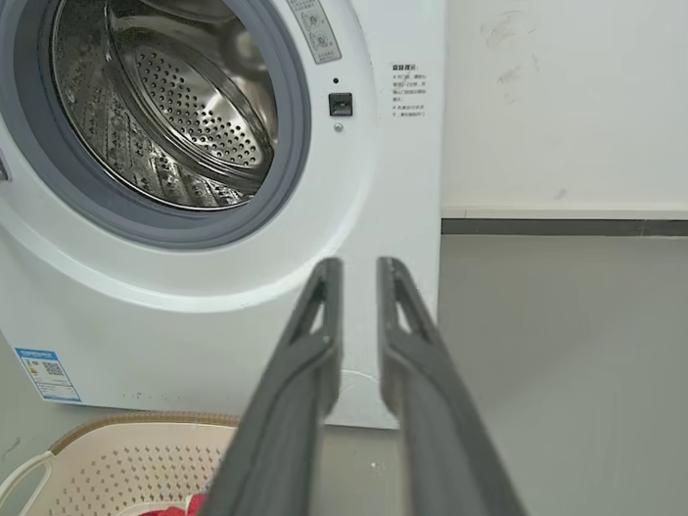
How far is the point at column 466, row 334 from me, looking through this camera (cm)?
About 88.2 cm
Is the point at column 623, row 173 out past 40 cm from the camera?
Yes
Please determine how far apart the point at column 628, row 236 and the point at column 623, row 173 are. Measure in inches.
About 6.3 in
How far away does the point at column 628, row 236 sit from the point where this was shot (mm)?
About 1101 mm
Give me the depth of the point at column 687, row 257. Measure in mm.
About 1020 mm
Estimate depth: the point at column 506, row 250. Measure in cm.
About 109.6 cm
